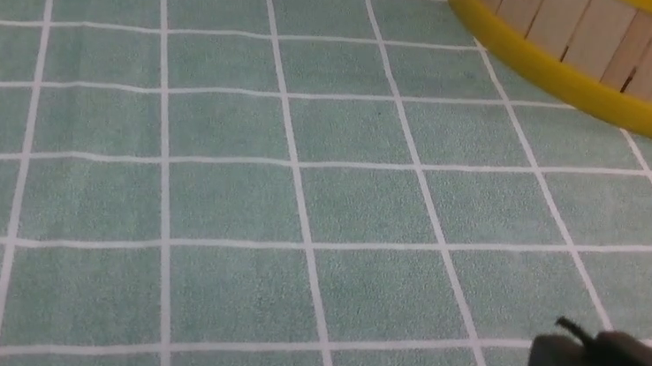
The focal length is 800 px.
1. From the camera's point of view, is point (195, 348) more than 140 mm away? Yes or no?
Yes.
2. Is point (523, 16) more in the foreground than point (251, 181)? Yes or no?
No.
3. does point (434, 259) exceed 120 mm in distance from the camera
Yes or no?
Yes.
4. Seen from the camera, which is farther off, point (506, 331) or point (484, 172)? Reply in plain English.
Point (484, 172) sits farther back.
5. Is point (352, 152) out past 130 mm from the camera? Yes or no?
Yes.
